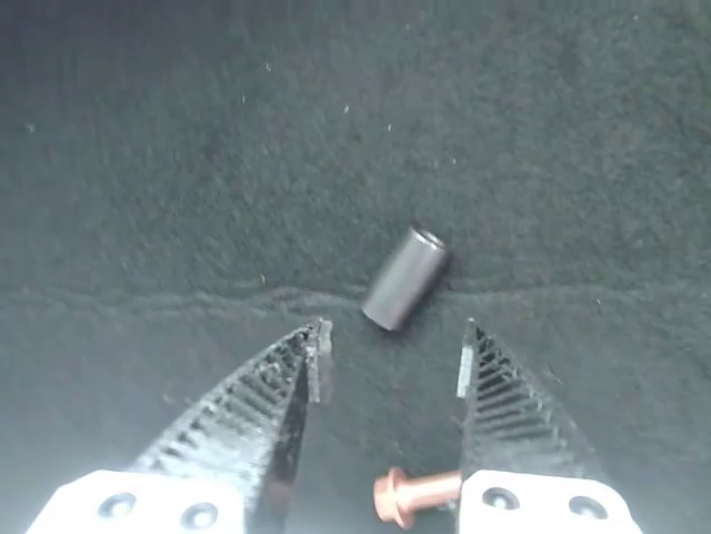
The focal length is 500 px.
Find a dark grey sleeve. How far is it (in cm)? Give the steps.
Pixel: (406, 279)
Opposite edges: (376, 322), (434, 236)
Size in the image = sqrt((434 - 376)**2 + (322 - 236)**2) = 104 px
Actual size ~ 3.7 cm
Distance from the camera = focal length * actual size / size in the image = 500 * 3.7 / 104 = 17.8 cm
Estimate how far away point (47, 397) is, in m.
0.263
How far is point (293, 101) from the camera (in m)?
0.192
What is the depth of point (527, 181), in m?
0.166
